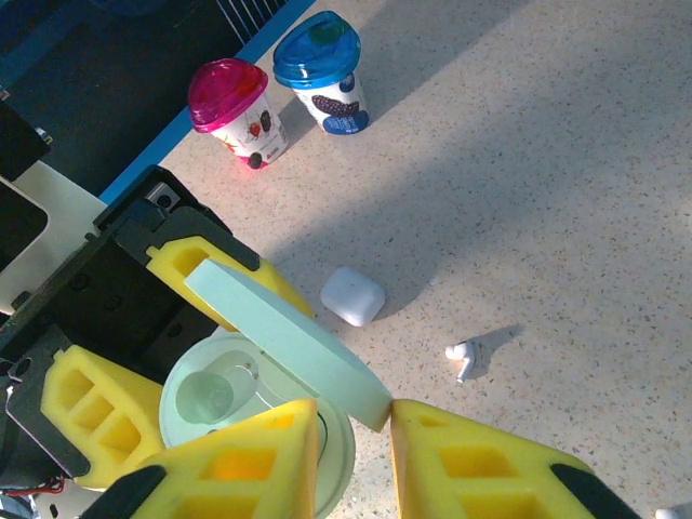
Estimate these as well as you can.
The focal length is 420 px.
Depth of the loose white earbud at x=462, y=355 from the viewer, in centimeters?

Depth: 33.8 cm.

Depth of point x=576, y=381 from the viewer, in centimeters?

Depth: 31.4 cm.

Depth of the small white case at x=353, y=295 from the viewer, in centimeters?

Depth: 38.7 cm.

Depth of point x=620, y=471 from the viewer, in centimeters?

Depth: 28.1 cm.

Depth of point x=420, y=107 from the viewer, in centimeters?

Depth: 49.8 cm.

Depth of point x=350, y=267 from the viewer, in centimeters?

Depth: 42.8 cm.

